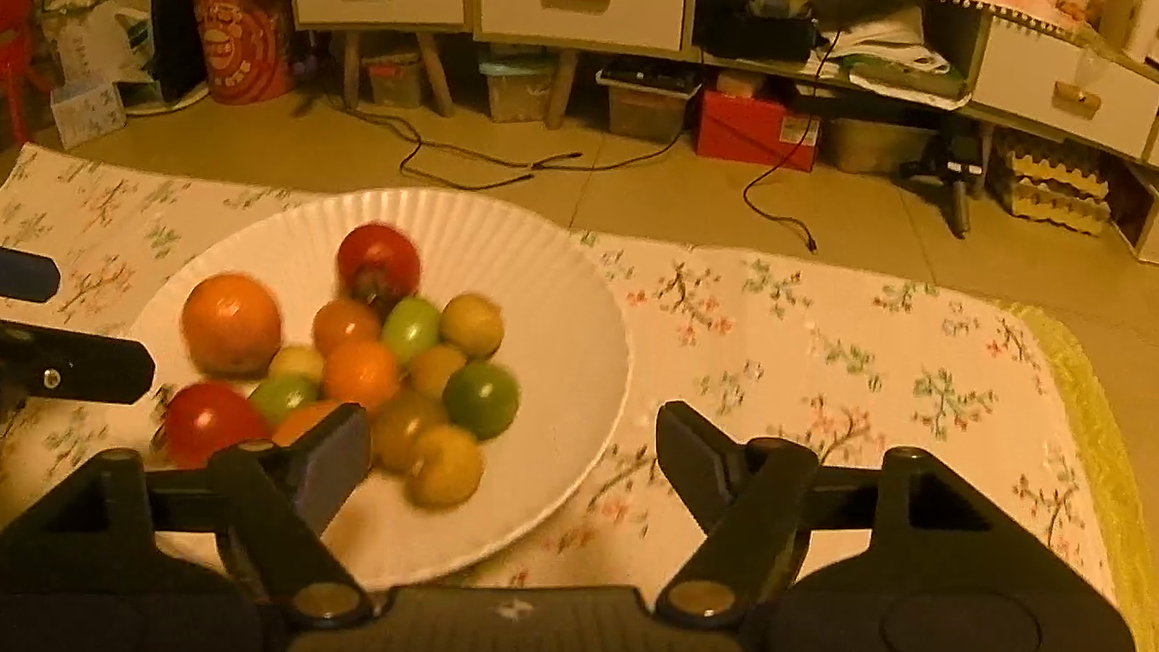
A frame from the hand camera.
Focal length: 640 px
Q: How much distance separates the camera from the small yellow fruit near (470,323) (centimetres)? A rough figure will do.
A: about 26 cm
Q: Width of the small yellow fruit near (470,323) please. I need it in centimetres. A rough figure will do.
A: about 3 cm
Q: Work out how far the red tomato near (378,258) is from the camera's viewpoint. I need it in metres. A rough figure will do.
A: about 0.27 m
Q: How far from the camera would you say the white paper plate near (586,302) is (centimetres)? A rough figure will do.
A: about 26 cm
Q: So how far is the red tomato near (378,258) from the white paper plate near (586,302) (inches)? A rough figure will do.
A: about 4 in
